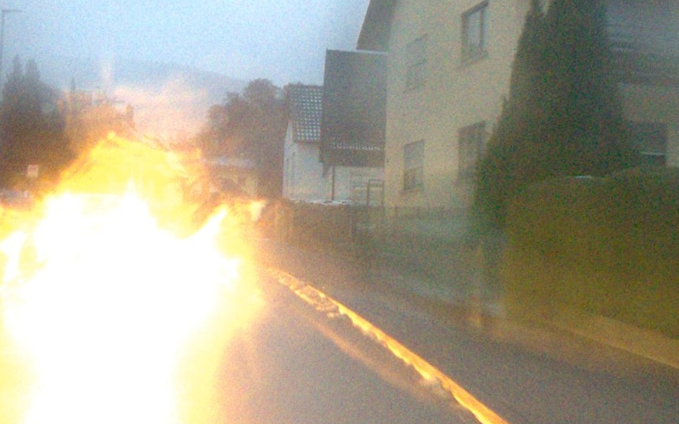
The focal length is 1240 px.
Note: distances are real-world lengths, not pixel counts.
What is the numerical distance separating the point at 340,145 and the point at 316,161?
10.4m

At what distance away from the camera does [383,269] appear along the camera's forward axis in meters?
26.0

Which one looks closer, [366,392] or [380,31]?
[366,392]

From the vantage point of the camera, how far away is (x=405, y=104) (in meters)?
36.0

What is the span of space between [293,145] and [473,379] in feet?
194

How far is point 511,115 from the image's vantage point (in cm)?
2316

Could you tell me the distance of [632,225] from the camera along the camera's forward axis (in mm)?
12604

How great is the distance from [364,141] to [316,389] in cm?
4959

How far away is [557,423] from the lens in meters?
8.38

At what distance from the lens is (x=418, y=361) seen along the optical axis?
38.7 ft

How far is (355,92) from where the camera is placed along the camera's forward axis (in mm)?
61544

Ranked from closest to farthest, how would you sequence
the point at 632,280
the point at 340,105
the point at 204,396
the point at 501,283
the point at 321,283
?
the point at 204,396 → the point at 632,280 → the point at 501,283 → the point at 321,283 → the point at 340,105

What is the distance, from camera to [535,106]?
22.9 metres

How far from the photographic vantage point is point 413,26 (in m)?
35.7

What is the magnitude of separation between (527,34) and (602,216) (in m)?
10.5

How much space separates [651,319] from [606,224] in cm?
138

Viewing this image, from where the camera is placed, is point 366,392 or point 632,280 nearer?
point 366,392

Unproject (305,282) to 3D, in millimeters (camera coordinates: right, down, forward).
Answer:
(-584, 1151, 21049)

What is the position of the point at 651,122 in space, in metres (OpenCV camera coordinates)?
(7.18, -1.99, 28.77)

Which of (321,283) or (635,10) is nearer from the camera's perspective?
(321,283)

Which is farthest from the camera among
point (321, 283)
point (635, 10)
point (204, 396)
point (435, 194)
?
point (435, 194)

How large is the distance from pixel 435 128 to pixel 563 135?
1187 cm

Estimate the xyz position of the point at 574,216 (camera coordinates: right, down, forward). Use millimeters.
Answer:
(2703, 53, 14389)
